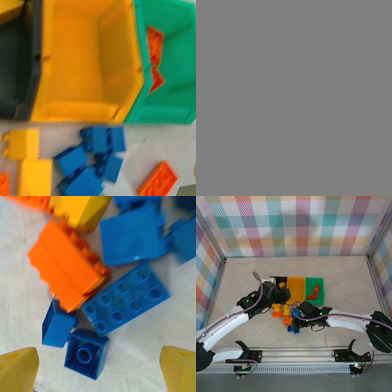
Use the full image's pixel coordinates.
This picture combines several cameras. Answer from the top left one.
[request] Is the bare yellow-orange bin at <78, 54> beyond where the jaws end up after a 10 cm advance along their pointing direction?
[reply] yes
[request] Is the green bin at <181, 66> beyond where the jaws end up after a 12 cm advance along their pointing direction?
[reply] yes
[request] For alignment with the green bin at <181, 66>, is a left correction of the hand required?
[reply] no
